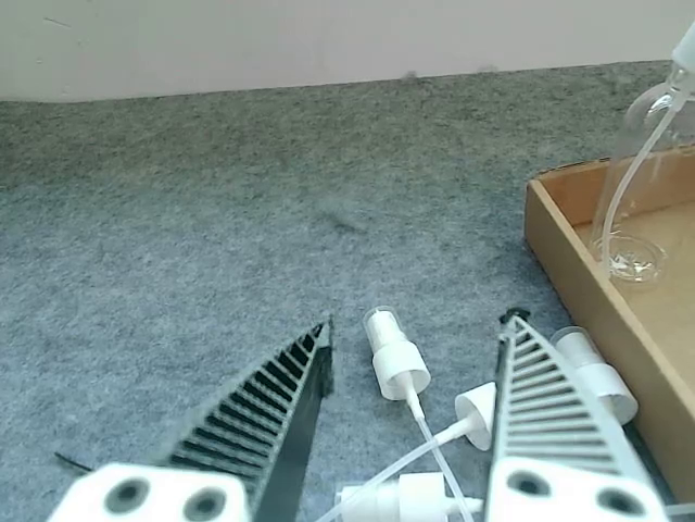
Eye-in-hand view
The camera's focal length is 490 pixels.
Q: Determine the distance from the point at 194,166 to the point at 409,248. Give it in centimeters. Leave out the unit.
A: 19.2
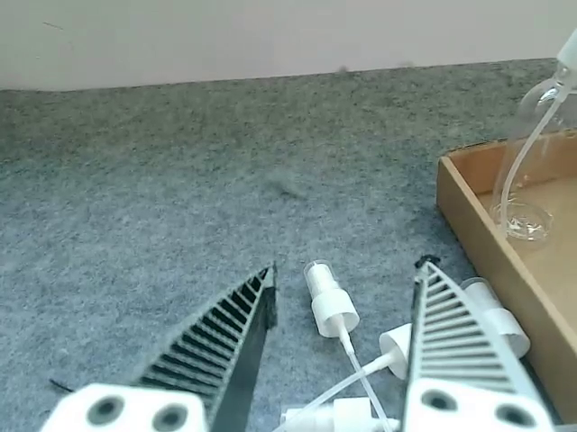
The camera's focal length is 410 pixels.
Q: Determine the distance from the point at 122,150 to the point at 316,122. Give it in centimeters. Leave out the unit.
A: 18.6
